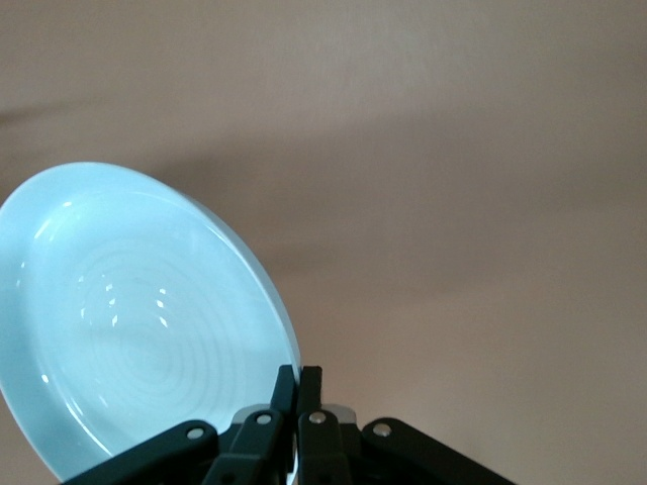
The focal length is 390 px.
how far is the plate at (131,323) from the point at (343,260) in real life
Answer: Looks like 9.9 in.
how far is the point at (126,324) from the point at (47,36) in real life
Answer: Looks like 11.5 in.
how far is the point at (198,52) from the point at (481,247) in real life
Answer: Looks like 12.9 in.
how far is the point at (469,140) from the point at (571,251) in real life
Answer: Looks like 6.7 in.
